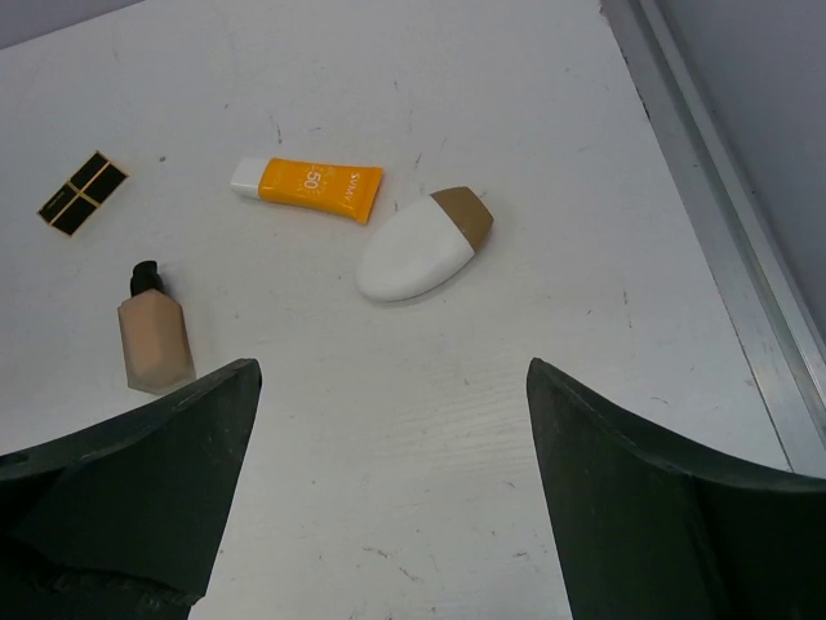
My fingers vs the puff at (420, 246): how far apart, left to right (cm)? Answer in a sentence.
It's 0.9 centimeters right.
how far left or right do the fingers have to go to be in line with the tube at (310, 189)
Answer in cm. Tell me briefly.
7.1 centimeters left to line up with the tube at (310, 189).
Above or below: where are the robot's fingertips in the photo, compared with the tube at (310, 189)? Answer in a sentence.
The robot's fingertips appear below the tube at (310, 189) in the photo.
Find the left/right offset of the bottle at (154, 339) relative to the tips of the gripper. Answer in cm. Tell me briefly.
17.3 centimeters left to line up with the bottle at (154, 339).
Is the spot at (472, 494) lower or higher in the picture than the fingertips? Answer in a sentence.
In the picture, the spot at (472, 494) appears lower than the fingertips.
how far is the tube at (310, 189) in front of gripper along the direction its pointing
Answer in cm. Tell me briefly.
22.7 centimeters more.
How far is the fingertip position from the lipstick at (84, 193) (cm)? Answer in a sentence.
Distance is 40.6 centimeters.
